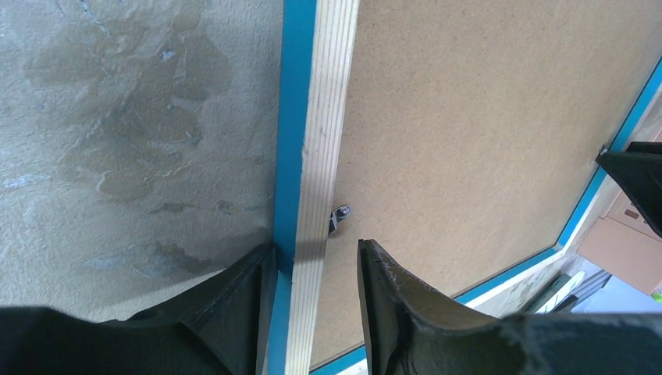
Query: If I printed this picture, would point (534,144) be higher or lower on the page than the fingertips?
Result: higher
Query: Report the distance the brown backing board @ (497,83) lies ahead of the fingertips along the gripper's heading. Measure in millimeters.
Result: 78 mm
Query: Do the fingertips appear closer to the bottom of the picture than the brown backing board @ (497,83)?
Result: yes
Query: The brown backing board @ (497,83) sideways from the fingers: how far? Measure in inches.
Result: 3.6 in right
